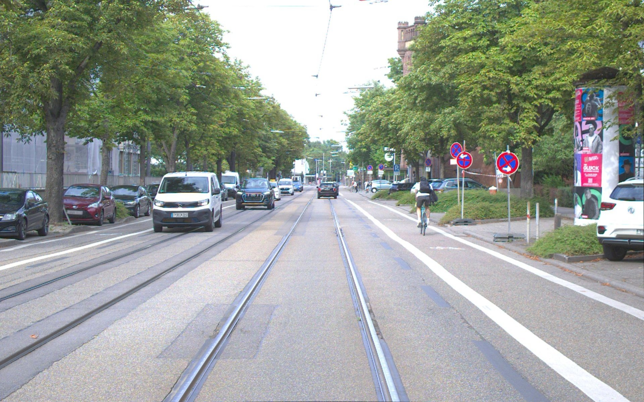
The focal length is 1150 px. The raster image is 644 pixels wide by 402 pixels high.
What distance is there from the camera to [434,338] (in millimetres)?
11035

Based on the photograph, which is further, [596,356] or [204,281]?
[204,281]

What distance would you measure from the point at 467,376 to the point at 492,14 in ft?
117

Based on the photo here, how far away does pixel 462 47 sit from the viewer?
43.8 m

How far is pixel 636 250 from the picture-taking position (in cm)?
2240

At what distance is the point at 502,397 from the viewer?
26.4 ft

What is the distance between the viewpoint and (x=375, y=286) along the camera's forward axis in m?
16.6

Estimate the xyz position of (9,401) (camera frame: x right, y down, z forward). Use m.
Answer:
(-2.10, 1.38, 7.77)

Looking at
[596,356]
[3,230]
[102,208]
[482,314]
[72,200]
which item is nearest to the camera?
[596,356]

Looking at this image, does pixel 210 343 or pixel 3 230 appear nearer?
pixel 210 343

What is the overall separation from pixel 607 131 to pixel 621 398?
21.6 metres

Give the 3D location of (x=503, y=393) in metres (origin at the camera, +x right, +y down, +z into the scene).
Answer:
(1.34, 1.42, 8.34)

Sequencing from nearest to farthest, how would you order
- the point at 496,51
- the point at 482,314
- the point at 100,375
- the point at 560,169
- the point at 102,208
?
the point at 100,375 → the point at 482,314 → the point at 102,208 → the point at 496,51 → the point at 560,169

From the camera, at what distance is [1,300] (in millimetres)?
14420

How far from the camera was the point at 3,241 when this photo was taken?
92.9 ft

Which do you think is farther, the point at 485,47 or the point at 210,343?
the point at 485,47

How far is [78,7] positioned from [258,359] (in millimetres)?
26413

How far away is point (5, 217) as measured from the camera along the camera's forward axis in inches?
1214

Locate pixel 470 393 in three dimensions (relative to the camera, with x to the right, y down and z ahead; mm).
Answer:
(1069, 1392, 8170)

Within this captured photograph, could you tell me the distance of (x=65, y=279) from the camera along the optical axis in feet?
57.2

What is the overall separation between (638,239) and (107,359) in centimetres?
1397

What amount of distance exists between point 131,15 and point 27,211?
6.96 meters

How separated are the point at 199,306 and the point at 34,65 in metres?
21.4
